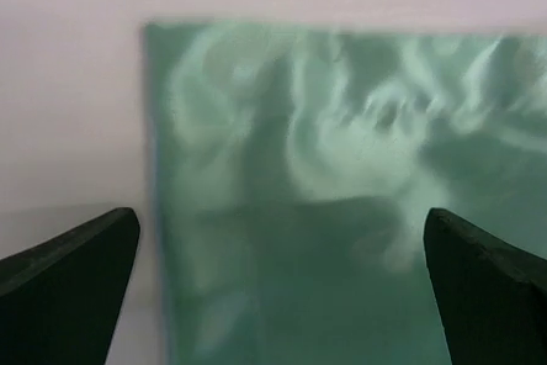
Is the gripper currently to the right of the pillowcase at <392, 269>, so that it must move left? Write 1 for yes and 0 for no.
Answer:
0
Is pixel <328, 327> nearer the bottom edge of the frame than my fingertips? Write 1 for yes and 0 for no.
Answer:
1.
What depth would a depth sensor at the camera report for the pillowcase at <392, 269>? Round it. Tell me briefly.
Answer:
I'd say 0.17 m.
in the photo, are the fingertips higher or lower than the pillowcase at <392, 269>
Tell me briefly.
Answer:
The fingertips are higher in the photo.
